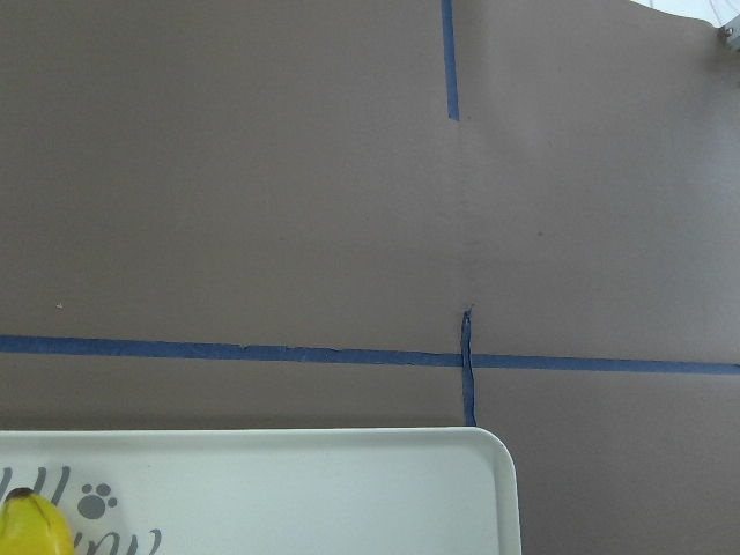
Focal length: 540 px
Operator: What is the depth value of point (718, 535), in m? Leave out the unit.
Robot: 0.440
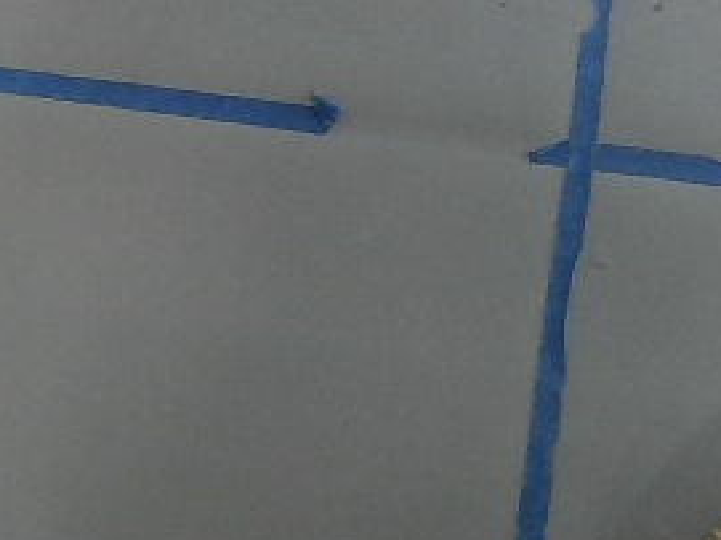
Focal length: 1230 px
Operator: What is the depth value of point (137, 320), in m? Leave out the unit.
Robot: 0.443
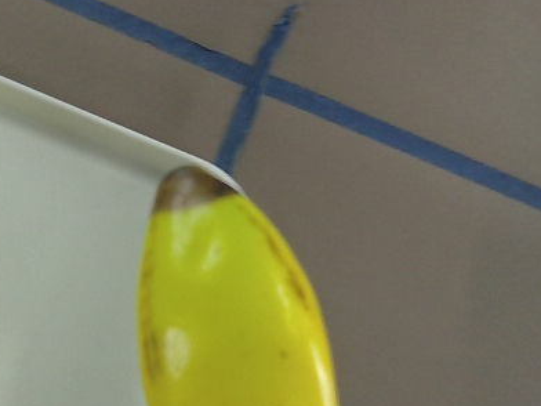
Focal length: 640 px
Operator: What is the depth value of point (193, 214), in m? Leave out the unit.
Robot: 0.161
